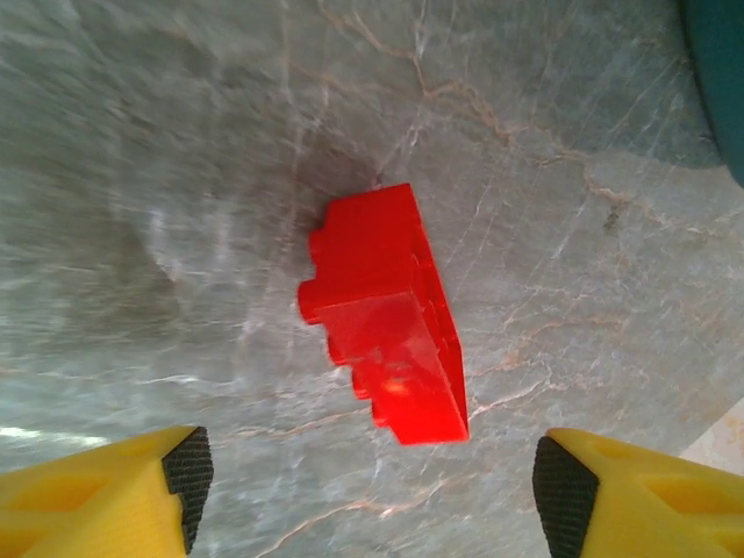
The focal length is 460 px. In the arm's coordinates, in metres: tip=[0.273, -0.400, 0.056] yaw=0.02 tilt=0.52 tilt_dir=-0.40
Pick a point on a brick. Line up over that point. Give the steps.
Brick: pixel (390, 314)
Spot straight below the gripper: (301, 329)
Error right in the image ≈ 0.009 m
Error up in the image ≈ 0.028 m
Image right, in the arm's axes = (cos(yaw), sin(yaw)) = (cos(0.02), sin(0.02)) = (1.000, 0.020)
Image up, in the arm's axes = (-sin(yaw), cos(yaw)) = (-0.020, 1.000)
Move = error right * image right + error up * image up = 0.009 * (1.000, 0.020) + 0.028 * (-0.020, 1.000) = (0.008, 0.028) m
Goal = tip + move = (0.273, -0.400) + (0.008, 0.028) = (0.281, -0.372) m
Distance to move = sqrt(0.008^2 + 0.028^2) = 0.029 m
Lined up already (within 0.02 m)? 0.029 >= 0.02, so no
